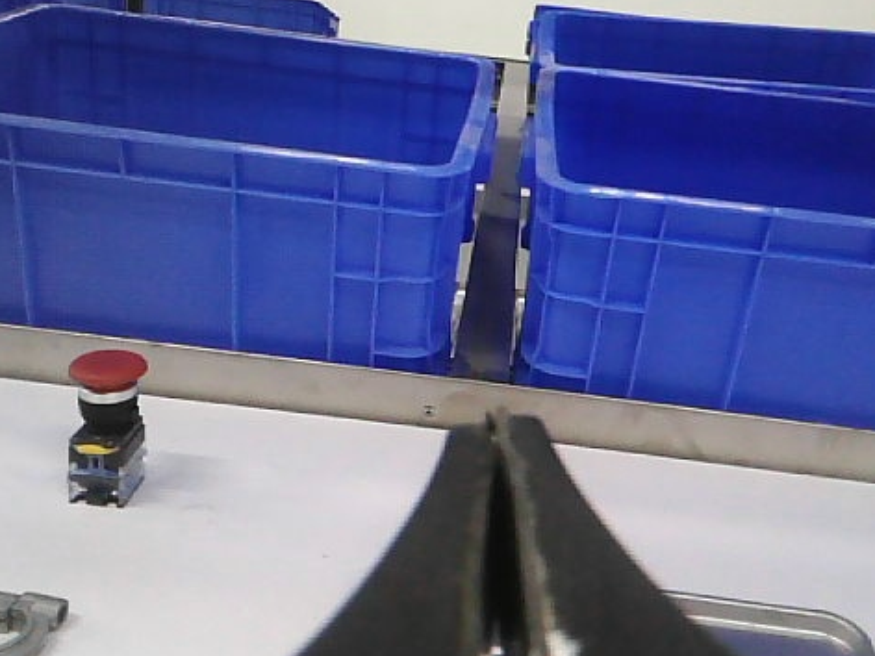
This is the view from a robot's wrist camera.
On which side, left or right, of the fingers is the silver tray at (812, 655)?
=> Right
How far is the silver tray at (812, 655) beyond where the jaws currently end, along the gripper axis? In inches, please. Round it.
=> Roughly 9 in
